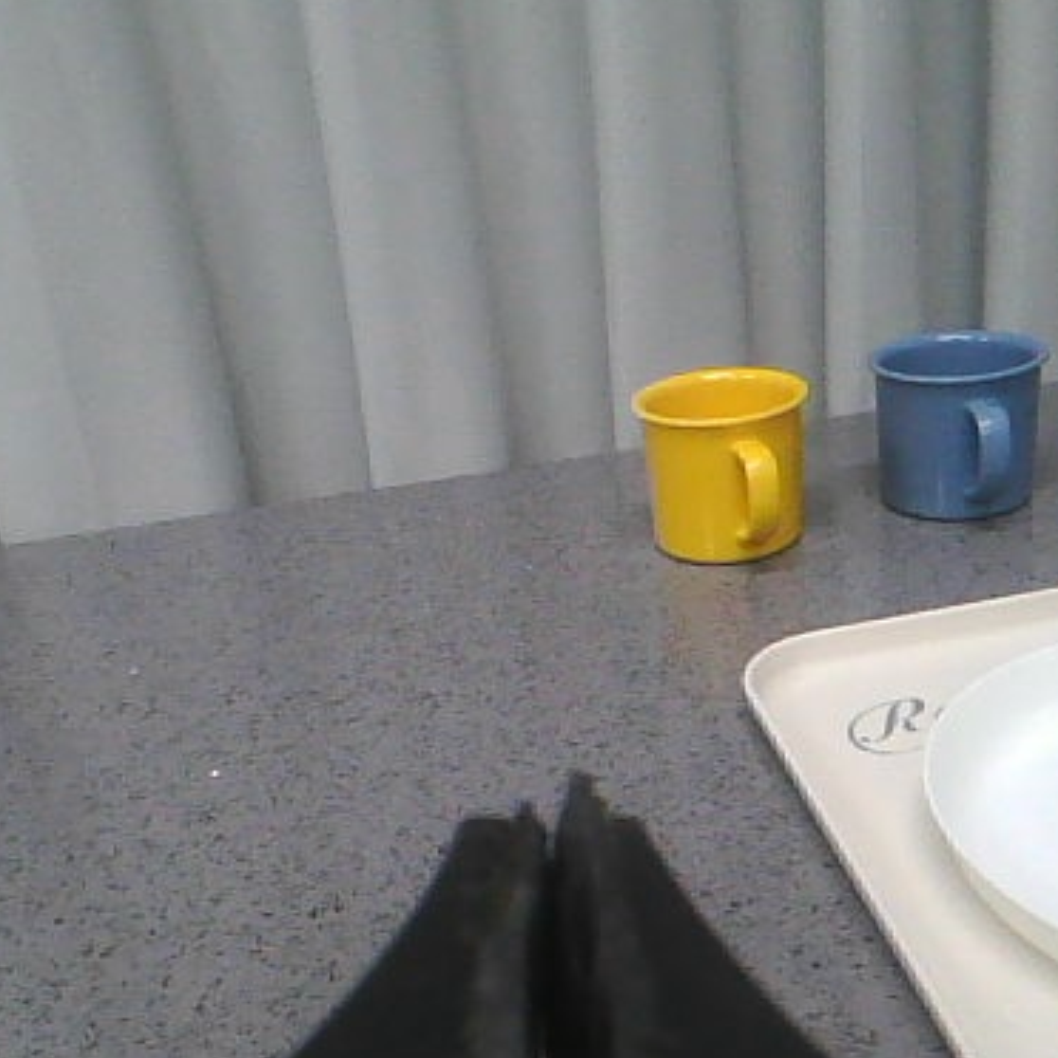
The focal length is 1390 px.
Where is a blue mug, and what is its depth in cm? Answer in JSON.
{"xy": [957, 391], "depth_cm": 60.6}
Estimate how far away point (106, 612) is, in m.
0.651
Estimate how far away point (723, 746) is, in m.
0.479
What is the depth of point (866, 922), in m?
0.385
